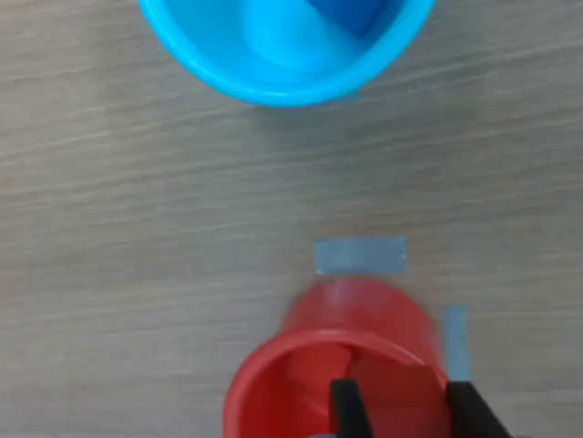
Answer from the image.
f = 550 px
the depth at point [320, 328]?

~20.0 cm

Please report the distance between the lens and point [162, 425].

~31.9 cm

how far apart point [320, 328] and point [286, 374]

~8.0 cm

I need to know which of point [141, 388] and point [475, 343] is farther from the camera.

point [141, 388]

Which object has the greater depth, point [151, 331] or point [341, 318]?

point [151, 331]

